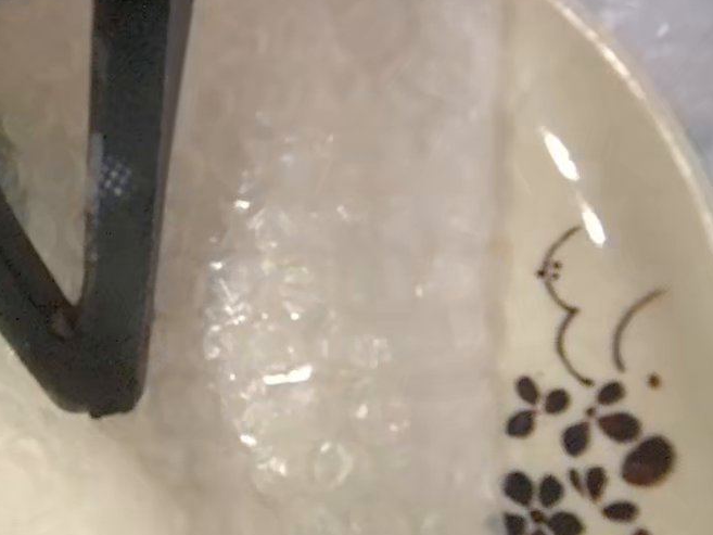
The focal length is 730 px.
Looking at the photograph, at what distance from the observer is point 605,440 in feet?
0.462

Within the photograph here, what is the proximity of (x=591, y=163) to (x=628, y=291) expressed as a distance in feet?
0.070

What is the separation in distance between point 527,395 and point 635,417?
17 mm

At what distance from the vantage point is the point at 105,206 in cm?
9.0

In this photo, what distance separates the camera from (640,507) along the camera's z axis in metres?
0.139

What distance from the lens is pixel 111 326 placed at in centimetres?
10.1

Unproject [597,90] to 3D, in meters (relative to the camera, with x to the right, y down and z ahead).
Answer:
(0.037, -0.028, 0.142)

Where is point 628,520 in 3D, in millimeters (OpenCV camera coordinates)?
(41, 39, 139)

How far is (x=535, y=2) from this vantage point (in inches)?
5.59

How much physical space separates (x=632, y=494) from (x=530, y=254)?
40 mm

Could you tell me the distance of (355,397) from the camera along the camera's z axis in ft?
0.428

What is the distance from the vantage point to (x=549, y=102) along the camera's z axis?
14.4 centimetres

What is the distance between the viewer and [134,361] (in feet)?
0.343

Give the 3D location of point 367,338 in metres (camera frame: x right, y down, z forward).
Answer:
(0.000, 0.011, 0.132)

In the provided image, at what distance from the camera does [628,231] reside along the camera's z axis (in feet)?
0.471
